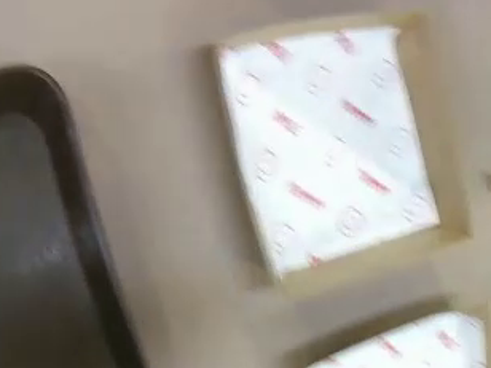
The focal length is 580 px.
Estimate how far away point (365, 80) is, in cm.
34.4
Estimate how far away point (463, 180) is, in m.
0.353
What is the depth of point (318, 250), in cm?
35.1
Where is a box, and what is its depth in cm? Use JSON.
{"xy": [335, 104], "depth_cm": 33.9}
